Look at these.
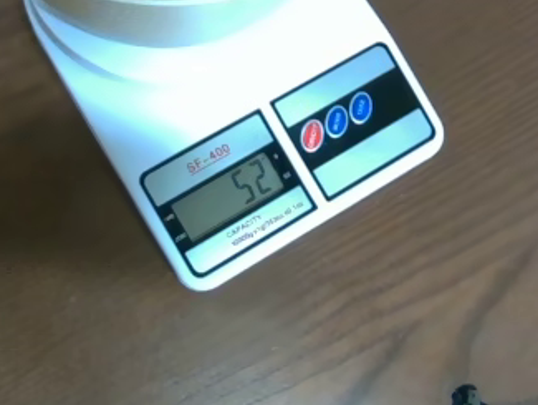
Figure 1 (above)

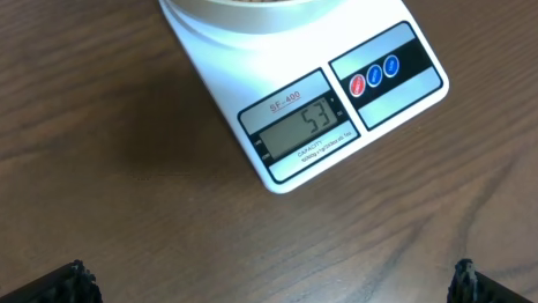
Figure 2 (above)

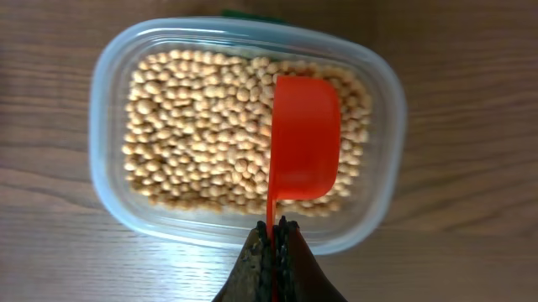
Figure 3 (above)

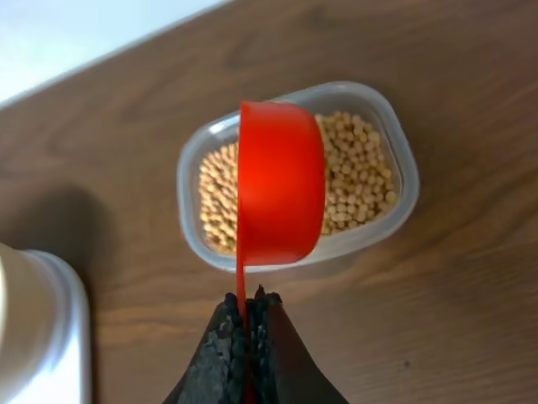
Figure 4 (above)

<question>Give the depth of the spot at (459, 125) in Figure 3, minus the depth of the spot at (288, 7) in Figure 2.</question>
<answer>2.9 cm.</answer>
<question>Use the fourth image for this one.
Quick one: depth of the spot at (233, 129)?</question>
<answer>28.2 cm.</answer>
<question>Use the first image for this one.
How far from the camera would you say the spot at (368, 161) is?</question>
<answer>27.4 cm.</answer>
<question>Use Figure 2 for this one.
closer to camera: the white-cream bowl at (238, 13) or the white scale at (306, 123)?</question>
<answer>The white-cream bowl.</answer>
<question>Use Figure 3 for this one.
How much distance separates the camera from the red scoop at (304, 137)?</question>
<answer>10.5 cm.</answer>
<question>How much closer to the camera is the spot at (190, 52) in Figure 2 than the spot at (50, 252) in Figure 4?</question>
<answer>11.2 cm.</answer>
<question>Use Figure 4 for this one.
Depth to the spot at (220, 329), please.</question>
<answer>8.1 cm.</answer>
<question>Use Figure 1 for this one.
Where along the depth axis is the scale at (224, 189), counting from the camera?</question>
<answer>25.3 cm.</answer>
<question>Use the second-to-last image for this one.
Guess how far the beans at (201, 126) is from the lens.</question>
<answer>15.9 cm.</answer>
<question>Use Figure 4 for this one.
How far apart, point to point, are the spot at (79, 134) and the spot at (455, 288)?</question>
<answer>41.4 cm.</answer>
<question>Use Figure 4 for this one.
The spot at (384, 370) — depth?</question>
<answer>26.2 cm.</answer>
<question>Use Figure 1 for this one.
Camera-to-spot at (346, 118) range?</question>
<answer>27.4 cm.</answer>
